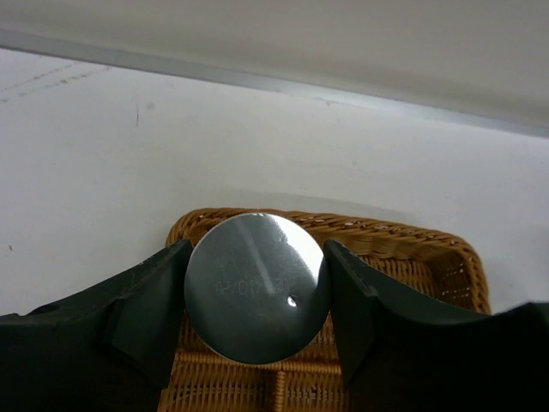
Estimate the camera's range to pixel [521, 166].
(A) 857 mm
(B) 607 mm
(C) 430 mm
Answer:
C
Give me the depth of pixel [115, 196].
(A) 349 mm
(B) 191 mm
(C) 105 mm
(D) 57 mm
Answer:
A
farther from camera: pixel [479, 273] or pixel [293, 146]?
(A) pixel [293, 146]
(B) pixel [479, 273]
Answer:
A
Please tell me the depth of pixel [309, 80] as seen from the camera.
(A) 421 mm
(B) 1058 mm
(C) 667 mm
(D) 1677 mm
Answer:
A
How far away does pixel [371, 223] sit from the point where this was shot?
(A) 311 mm
(B) 169 mm
(C) 50 mm
(D) 92 mm
Answer:
A
What's the range from the camera to pixel [465, 280]?
(A) 317 mm
(B) 208 mm
Answer:
A
Say how far pixel [371, 223] is from pixel [293, 146].
(A) 75 mm
(B) 137 mm
Answer:
B
